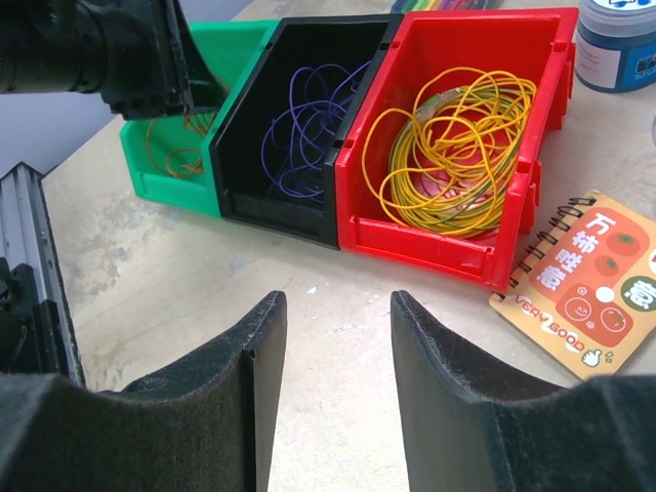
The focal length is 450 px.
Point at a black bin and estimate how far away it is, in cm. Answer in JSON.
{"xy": [311, 50], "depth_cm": 40.0}
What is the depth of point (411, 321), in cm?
11.1
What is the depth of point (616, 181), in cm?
30.2
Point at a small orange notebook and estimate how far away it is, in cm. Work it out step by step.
Location: (610, 271)
Endpoints: (545, 349), (648, 220)
Size in the image = √((648 - 545)² + (349 - 220)²) = 165 px
Physical size ≈ 10.3 cm
Depth = focal length × physical size / size in the image = 450 × 10.3 / 165 = 28.1 cm
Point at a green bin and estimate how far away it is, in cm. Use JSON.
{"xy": [230, 41], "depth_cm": 43.5}
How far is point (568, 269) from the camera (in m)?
0.28
